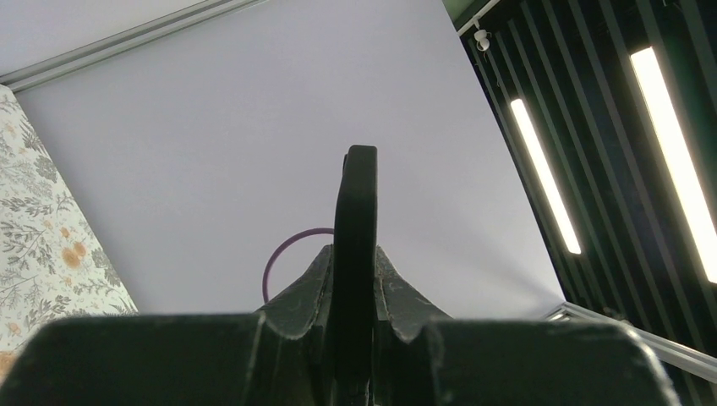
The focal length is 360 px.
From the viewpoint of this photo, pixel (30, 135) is 69.8 cm away.
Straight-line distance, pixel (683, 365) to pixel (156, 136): 115.8 cm.
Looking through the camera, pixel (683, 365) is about 68.5 cm away.
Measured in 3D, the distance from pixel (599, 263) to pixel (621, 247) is 35.9 cm.
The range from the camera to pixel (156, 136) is 78.9 cm.
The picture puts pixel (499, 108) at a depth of 282.2 cm.
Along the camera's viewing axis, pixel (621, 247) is 231.0 cm out.
